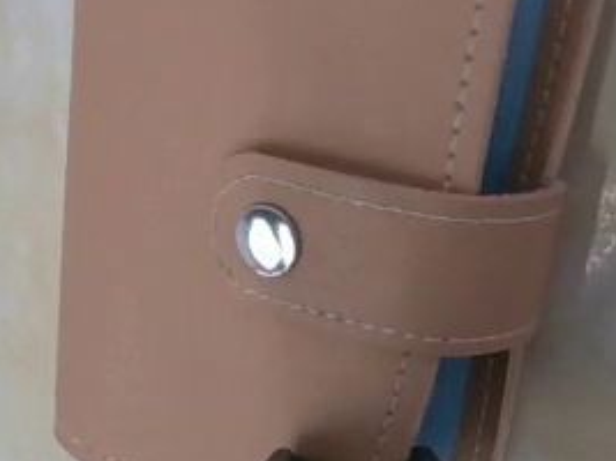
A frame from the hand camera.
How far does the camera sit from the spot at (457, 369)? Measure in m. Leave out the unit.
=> 0.135
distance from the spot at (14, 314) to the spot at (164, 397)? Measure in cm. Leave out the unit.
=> 6.2
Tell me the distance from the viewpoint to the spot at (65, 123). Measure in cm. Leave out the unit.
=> 18.8
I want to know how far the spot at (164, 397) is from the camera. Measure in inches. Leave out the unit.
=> 6.0
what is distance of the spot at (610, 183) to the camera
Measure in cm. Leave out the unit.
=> 13.9
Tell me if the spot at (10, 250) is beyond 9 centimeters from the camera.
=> yes
